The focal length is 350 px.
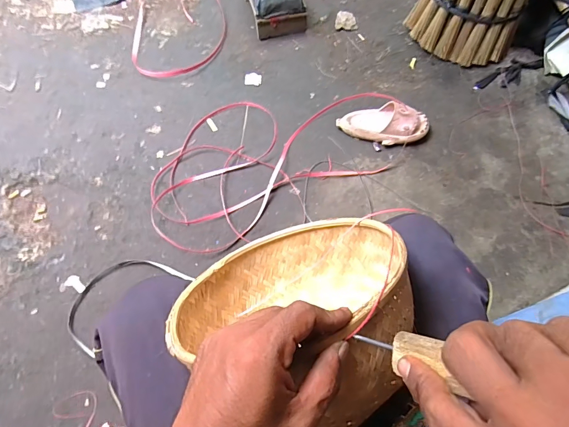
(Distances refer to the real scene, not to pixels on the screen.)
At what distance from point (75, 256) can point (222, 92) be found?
24.51 inches

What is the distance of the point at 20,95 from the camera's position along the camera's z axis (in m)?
1.160

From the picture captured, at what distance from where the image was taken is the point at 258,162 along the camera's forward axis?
103.0cm

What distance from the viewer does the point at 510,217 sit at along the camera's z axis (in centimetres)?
93.5

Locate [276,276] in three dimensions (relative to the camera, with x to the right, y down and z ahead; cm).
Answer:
(-1.0, 9.4, 53.0)

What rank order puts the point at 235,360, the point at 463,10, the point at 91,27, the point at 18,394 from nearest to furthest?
the point at 235,360 < the point at 18,394 < the point at 463,10 < the point at 91,27

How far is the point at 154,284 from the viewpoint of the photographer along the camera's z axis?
0.459 meters

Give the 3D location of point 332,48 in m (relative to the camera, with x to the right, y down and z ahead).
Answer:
(0.170, -0.565, 1.210)

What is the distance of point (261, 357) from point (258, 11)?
1.169 meters

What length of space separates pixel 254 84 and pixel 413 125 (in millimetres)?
519

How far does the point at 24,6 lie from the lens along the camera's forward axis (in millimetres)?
1342

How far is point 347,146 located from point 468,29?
1.672 ft

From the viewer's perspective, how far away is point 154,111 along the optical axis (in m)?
1.116

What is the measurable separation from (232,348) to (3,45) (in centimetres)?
149.2

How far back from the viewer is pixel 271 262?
1.723 feet

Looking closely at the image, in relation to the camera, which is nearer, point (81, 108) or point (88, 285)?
point (88, 285)

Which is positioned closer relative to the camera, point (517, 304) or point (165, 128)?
point (517, 304)

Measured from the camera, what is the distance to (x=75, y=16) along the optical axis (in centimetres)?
131.1

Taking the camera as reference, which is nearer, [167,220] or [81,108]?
[167,220]

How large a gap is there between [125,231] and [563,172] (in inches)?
48.65

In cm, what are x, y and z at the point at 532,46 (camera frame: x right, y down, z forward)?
(76.2, -51.2, 101.7)

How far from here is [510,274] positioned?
33.63 inches

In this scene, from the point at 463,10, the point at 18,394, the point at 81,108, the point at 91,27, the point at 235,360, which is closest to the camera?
the point at 235,360
